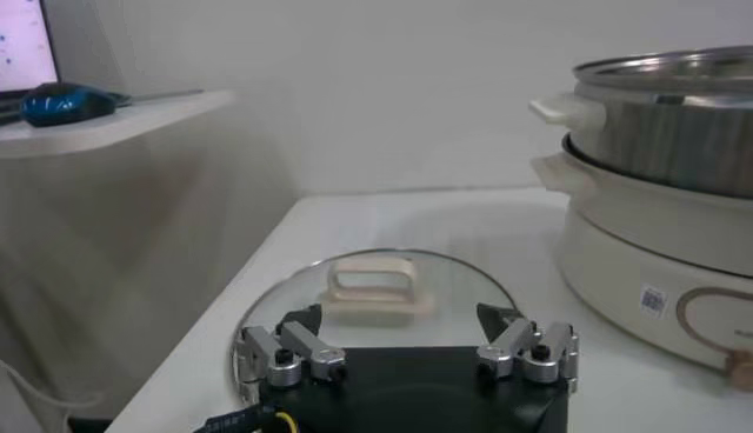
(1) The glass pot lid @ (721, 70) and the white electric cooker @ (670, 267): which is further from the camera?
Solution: glass pot lid
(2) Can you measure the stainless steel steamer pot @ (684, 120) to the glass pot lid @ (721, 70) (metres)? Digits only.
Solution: 0.247
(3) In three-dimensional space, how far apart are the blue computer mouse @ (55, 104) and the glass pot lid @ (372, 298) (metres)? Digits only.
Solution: 0.356
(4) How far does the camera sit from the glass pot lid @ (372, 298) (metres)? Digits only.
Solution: 0.369
